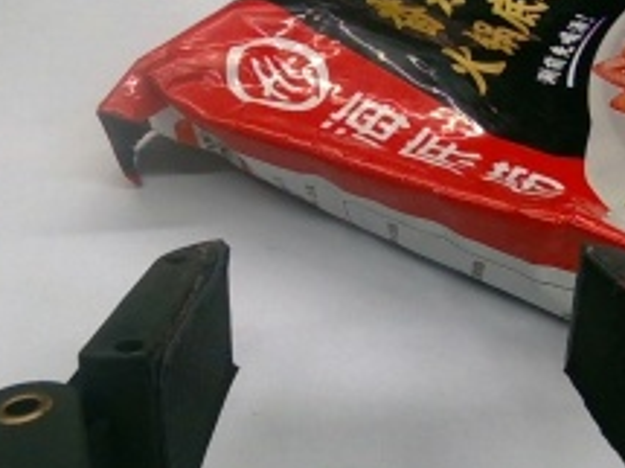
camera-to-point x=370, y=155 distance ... 15 centimeters
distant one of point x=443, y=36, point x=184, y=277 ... point x=443, y=36
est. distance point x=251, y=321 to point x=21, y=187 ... 8 centimeters
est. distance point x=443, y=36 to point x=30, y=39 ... 15 centimeters
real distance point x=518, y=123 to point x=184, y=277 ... 11 centimeters
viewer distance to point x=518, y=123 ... 16 centimeters
